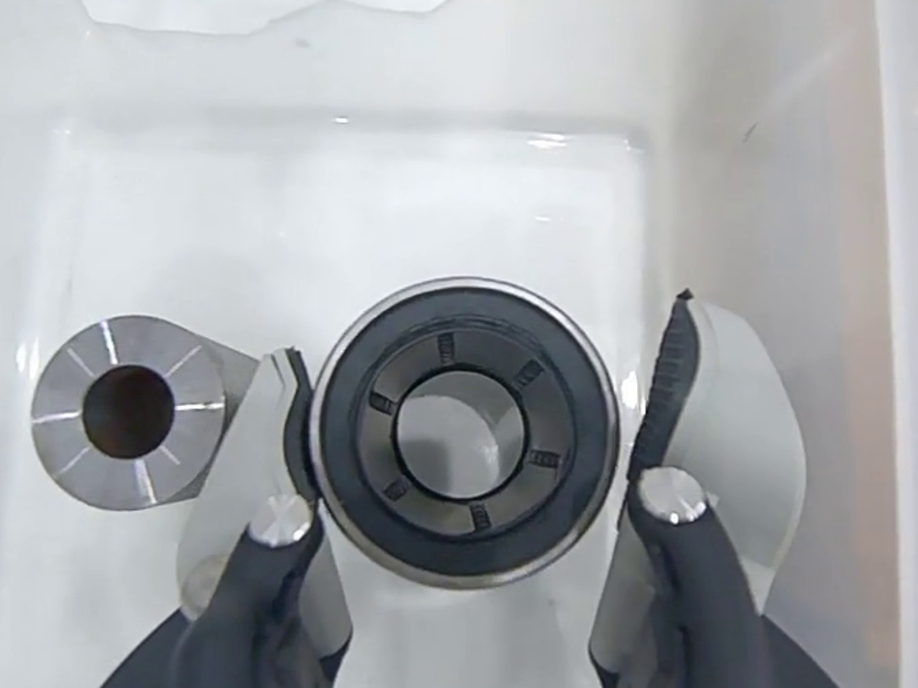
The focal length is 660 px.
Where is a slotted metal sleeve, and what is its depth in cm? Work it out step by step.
Pixel: (57, 439)
Edge pixels: (89, 505), (170, 323)
Size in the image = sqrt((170 - 89)^2 + (505 - 323)^2) = 199 px
Real size ≈ 3.8 cm
Distance from the camera = focal length * real size / size in the image = 660 * 3.8 / 199 = 12.6 cm
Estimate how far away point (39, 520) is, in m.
0.171
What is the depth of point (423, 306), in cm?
10.9
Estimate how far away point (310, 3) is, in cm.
14.3
